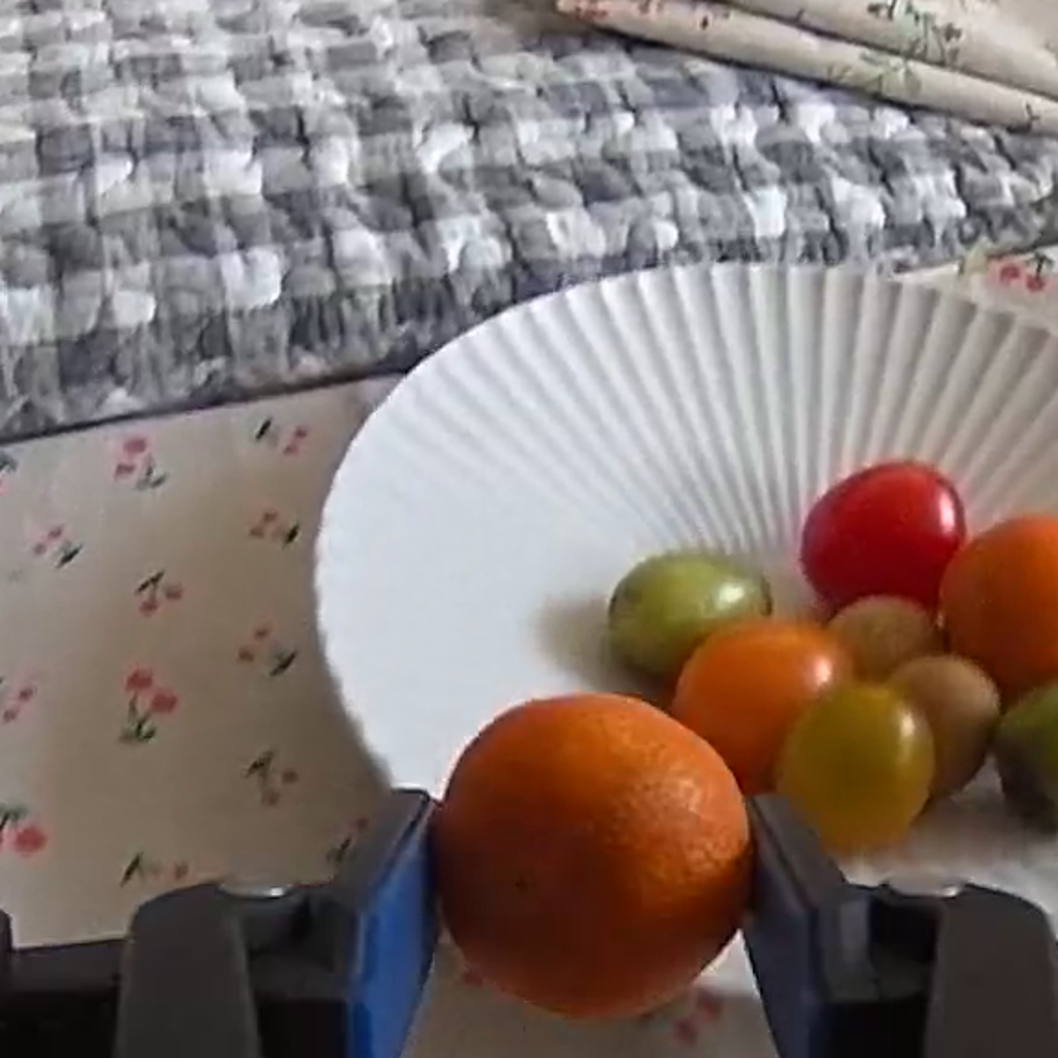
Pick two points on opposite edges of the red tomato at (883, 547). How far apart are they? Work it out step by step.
True size ≈ 2.9 cm
Edges: (883, 461), (883, 596)
Size in pixels = 596 - 461 = 135 px
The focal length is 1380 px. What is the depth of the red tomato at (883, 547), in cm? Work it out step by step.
Depth = focal length × true size / size in pixels = 1380 × 2.9 / 135 = 29.6 cm
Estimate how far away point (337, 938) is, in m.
0.103
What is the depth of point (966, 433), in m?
0.333
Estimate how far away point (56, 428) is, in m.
0.344
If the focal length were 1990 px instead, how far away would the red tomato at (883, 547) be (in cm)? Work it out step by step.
Depth = focal length × true size / size in pixels = 1990 × 2.9 / 135 = 42.7 cm
